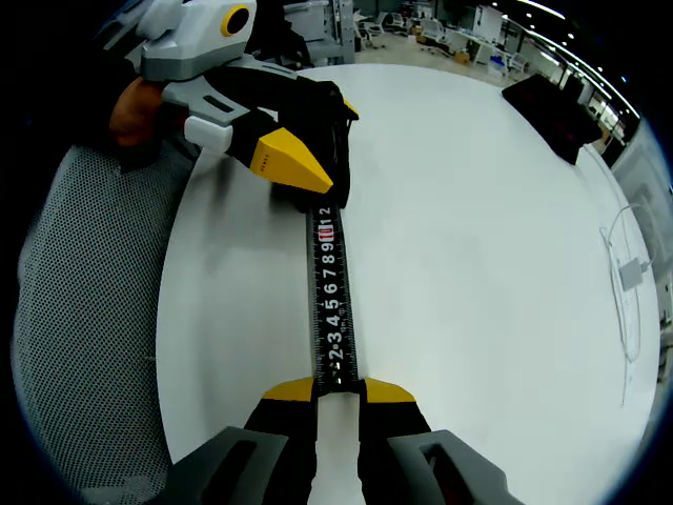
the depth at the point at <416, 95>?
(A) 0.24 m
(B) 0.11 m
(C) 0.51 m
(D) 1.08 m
A
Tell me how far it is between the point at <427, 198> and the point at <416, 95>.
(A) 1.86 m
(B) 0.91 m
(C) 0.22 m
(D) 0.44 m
C
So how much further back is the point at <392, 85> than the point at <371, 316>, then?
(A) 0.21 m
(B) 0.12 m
B
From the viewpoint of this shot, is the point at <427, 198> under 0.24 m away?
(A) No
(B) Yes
B
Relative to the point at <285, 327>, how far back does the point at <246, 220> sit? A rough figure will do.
0.03 m
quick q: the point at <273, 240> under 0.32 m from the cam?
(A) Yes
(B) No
A
